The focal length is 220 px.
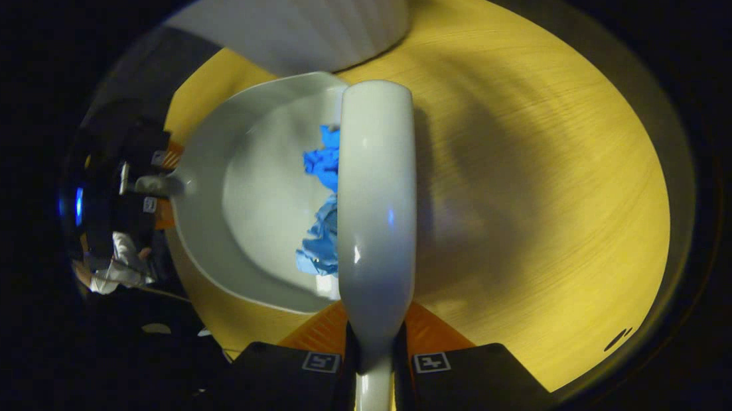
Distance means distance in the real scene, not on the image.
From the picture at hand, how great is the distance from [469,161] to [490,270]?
9.0cm

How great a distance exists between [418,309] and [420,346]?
0.113 feet

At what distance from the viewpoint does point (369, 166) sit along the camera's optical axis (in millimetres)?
99

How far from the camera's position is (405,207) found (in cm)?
9.8

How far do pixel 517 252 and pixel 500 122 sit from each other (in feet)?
0.360

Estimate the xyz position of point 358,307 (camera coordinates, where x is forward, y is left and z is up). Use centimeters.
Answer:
(9.2, 0.4, -5.6)

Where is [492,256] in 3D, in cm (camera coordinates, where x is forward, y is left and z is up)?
(12.7, -8.8, -4.1)

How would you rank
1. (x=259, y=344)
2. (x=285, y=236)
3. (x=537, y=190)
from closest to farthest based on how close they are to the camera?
(x=259, y=344)
(x=537, y=190)
(x=285, y=236)

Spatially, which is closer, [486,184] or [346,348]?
[346,348]

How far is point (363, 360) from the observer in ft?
0.284

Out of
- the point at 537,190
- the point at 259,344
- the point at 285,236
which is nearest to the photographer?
the point at 259,344

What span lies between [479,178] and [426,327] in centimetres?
11.2

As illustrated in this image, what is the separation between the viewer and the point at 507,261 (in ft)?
0.404

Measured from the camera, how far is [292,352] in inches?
2.53

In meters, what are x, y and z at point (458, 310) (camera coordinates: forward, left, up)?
(0.131, -0.070, -0.090)

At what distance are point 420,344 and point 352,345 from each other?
0.033 meters

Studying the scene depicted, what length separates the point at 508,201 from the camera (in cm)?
12.4

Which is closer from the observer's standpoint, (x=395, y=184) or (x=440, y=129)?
(x=395, y=184)

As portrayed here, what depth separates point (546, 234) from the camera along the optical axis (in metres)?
0.114

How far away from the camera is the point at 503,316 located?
0.397 ft

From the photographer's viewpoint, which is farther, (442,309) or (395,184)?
(442,309)

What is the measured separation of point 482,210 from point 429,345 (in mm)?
102

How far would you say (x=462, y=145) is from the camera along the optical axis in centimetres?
13.3
